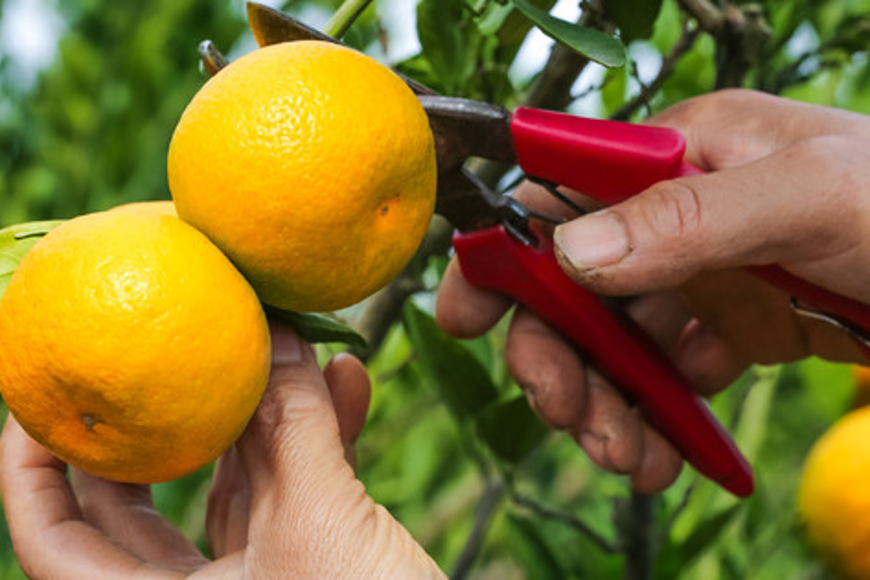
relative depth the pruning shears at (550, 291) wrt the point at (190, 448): 104 mm
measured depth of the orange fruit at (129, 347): 325 mm
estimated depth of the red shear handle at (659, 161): 387 mm
